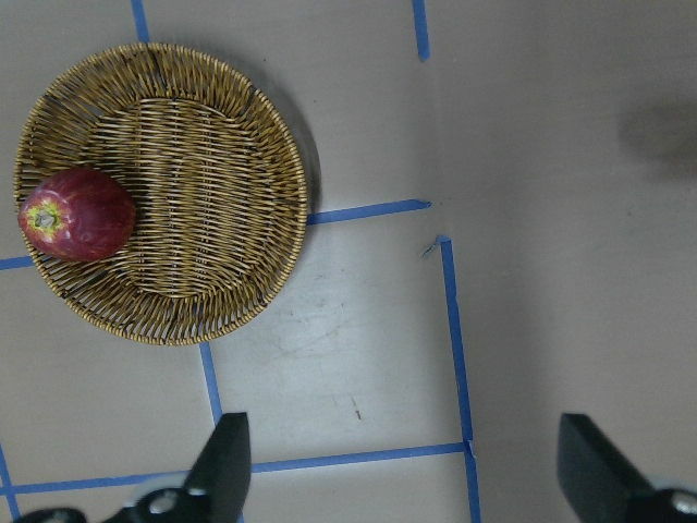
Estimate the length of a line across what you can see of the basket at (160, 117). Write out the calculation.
Actual size: about 25.0 cm
Edge pixels: (125, 46), (198, 341)
Size in pixels = sqrt((198 - 125)^2 + (341 - 46)^2) = 304 px
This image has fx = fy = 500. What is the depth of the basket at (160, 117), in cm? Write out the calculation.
Depth = focal length * actual size / size in pixels = 500 * 25.0 / 304 = 41.1 cm
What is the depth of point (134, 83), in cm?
43.0
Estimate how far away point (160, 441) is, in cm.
50.2
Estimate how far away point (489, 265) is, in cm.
45.6
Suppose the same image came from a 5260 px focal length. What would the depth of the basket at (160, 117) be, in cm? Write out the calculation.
Depth = focal length * actual size / size in pixels = 5260 * 25.0 / 304 = 432.6 cm
